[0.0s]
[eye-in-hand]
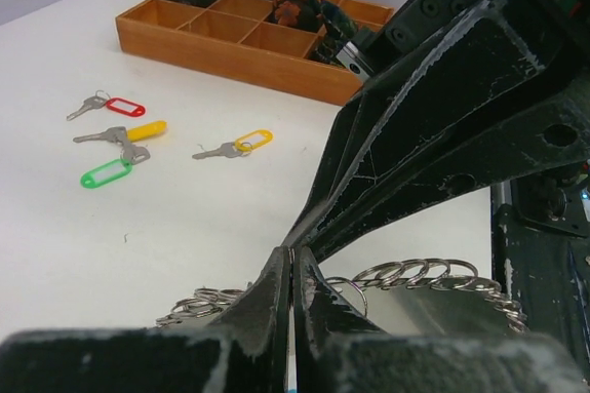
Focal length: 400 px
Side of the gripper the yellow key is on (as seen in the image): left
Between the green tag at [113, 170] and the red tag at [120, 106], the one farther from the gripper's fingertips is the red tag.
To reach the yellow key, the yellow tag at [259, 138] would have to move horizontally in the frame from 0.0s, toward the left.
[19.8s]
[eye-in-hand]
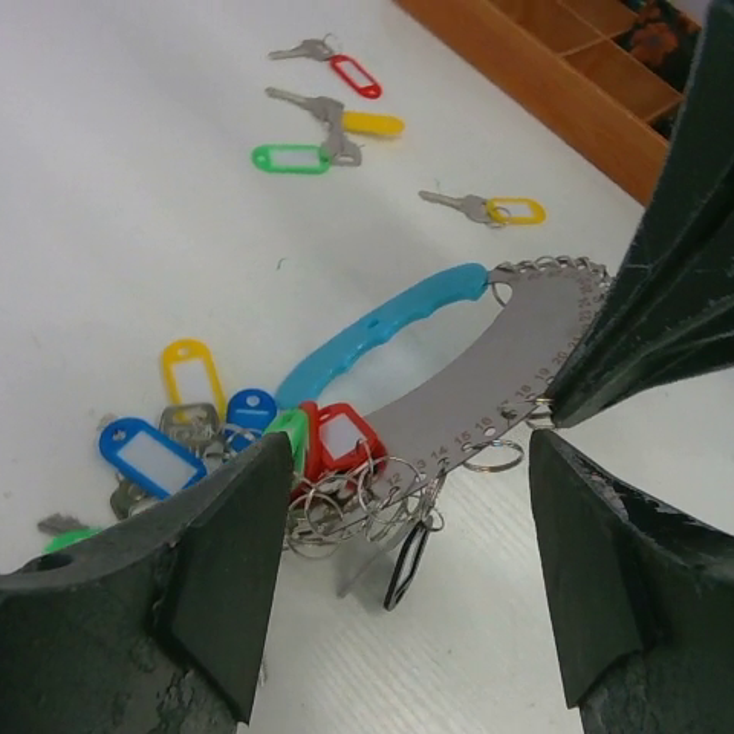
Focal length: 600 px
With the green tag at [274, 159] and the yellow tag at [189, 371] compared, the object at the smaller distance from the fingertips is the yellow tag.
